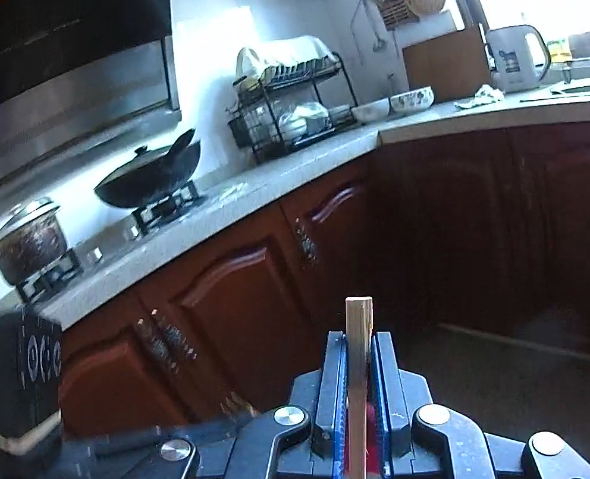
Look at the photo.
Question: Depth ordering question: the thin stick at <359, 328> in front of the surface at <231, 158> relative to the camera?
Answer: Yes.

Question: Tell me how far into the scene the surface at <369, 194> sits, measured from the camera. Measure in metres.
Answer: 1.055 metres.

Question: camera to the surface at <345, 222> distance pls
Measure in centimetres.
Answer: 100.5 centimetres.

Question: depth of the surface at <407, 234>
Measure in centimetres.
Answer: 114.1 centimetres.

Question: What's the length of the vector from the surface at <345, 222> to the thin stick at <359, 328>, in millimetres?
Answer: 903 millimetres.

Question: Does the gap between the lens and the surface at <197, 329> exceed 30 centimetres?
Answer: Yes.

